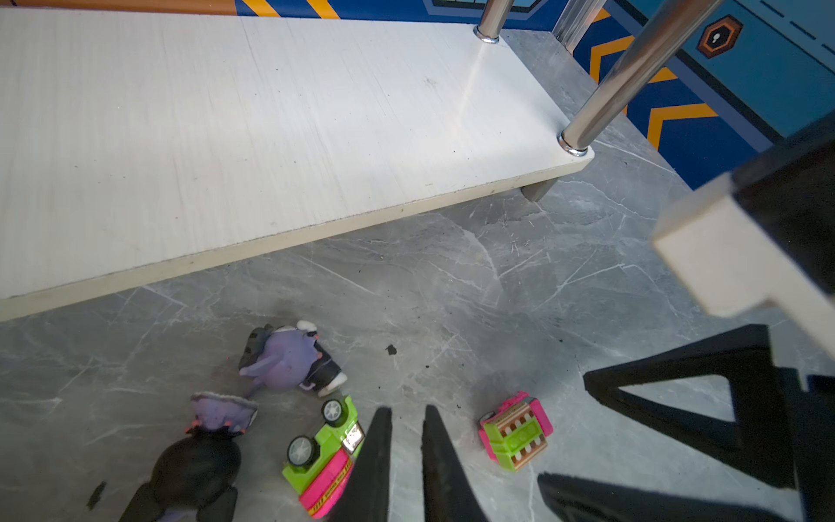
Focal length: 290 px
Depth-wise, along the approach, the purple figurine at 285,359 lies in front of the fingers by 6 centimetres.
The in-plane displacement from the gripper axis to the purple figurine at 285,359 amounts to 7 centimetres left and 3 centimetres down.
